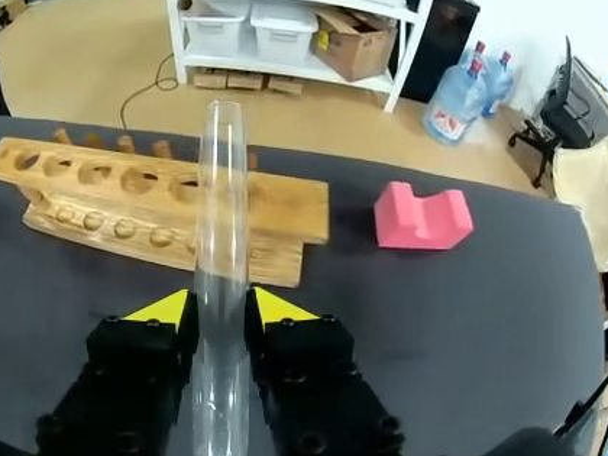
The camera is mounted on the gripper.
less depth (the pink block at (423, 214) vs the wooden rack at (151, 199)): wooden rack
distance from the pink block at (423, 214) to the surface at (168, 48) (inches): 76.4
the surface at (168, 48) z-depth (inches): 60.8
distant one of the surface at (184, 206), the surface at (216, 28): surface at (216, 28)
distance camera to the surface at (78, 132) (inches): 9.7
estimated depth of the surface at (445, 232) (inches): 9.8
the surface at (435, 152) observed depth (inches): 58.0
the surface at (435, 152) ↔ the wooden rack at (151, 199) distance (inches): 62.2
